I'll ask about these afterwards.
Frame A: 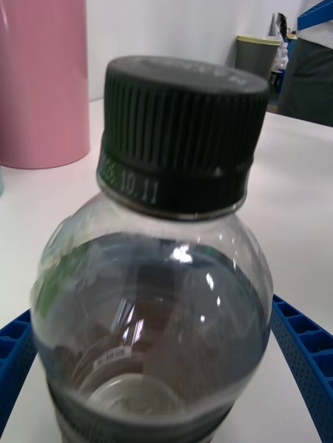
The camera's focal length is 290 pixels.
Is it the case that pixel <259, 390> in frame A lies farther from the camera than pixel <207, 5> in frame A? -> nope
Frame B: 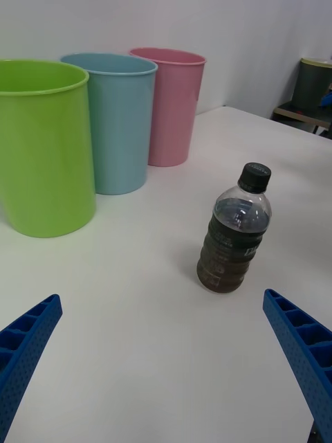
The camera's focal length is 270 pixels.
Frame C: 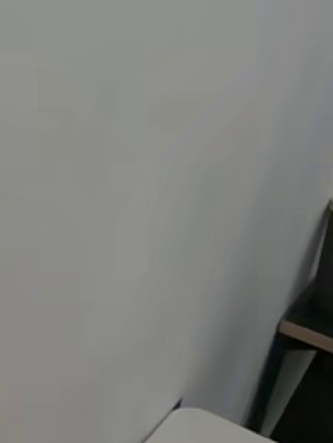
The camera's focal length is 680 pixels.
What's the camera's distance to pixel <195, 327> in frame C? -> around 0.794 metres
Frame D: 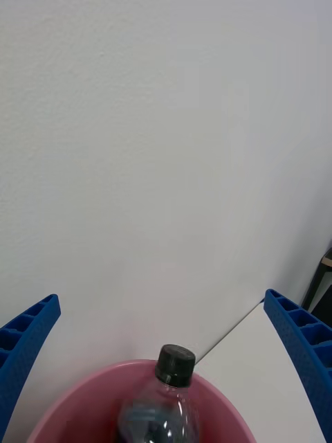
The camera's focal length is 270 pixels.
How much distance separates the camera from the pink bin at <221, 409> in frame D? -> around 0.225 metres
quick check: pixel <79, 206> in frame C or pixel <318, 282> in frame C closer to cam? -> pixel <79, 206> in frame C
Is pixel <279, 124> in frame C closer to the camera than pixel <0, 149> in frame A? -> nope
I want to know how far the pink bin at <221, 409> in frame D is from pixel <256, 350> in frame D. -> around 0.357 metres
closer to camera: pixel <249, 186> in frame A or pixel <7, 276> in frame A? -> pixel <7, 276> in frame A
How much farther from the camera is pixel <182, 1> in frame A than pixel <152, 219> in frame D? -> 0.587 metres
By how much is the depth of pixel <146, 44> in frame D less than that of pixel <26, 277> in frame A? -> 0.051 metres
